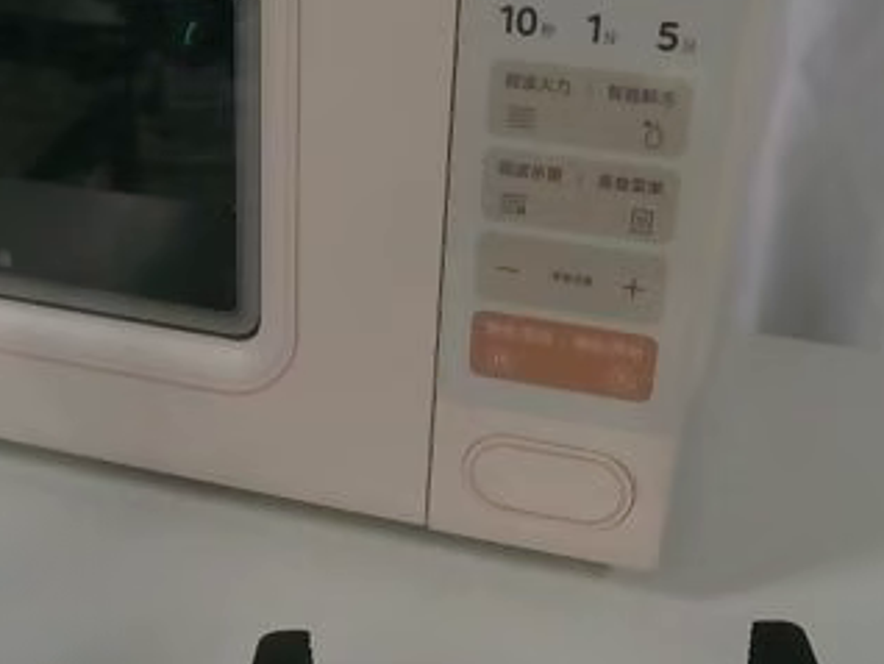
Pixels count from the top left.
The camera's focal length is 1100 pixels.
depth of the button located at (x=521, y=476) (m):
0.364
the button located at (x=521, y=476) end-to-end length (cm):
5.6
